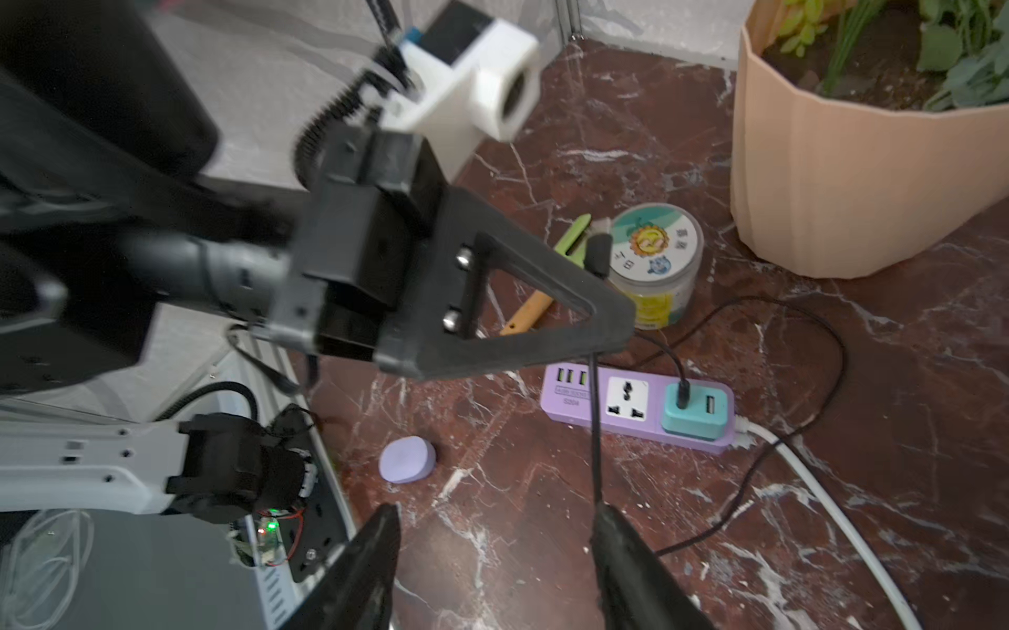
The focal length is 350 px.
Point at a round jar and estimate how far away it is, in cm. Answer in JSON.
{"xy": [655, 256], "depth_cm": 30.5}
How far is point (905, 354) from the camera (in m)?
0.286
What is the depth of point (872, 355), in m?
0.293
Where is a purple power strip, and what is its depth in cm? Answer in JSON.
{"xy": [634, 406], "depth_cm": 31.5}
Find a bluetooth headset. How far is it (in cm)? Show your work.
Position in the image: (408, 460)
Edge pixels: (378, 468), (435, 452)
Apparent size = sqrt((435 - 378)**2 + (468 - 452)**2) = 59 px
Real size ~ 6.5 cm
Distance = focal length * real size / apparent size = 350 * 6.5 / 59 = 38.6 cm
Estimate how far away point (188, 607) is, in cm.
42.8
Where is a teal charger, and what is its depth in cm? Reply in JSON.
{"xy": [694, 410], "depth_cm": 25.5}
